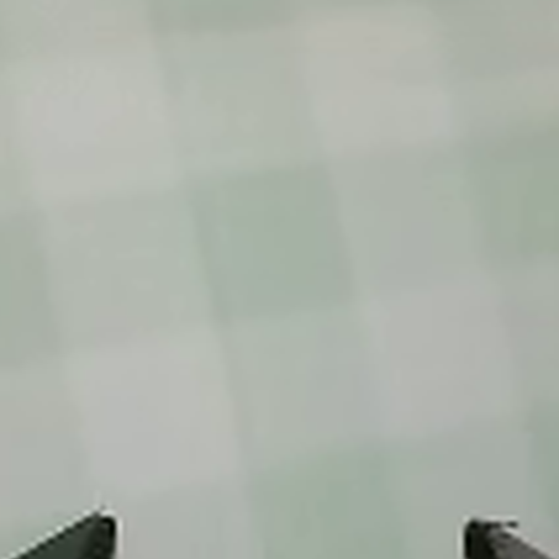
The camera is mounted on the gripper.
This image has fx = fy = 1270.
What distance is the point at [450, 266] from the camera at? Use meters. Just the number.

0.351

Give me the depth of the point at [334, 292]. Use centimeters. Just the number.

34.3

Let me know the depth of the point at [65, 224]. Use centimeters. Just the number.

33.4

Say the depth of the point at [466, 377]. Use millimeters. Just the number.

345

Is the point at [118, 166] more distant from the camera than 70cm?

No

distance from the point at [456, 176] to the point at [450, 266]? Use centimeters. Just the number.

2.6

